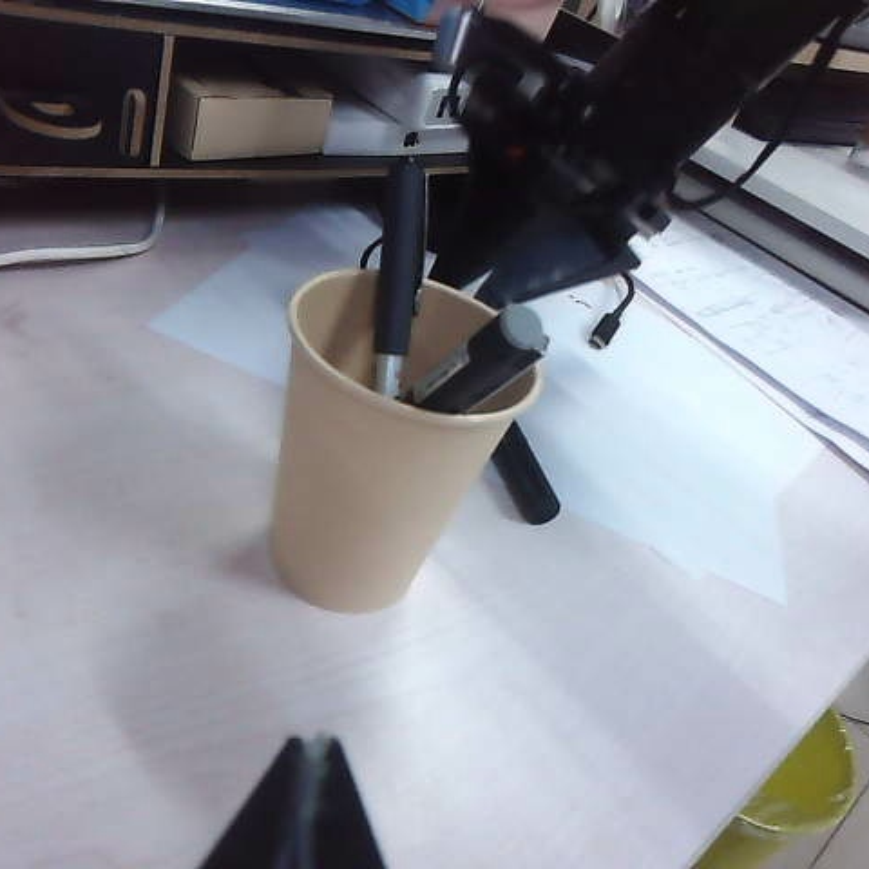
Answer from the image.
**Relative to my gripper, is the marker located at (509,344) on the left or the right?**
right

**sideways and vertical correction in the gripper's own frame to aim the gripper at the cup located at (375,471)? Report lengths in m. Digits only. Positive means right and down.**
[0.002, 0.038]

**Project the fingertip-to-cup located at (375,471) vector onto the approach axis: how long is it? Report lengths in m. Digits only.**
0.127

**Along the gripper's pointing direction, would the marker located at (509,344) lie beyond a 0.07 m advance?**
Yes

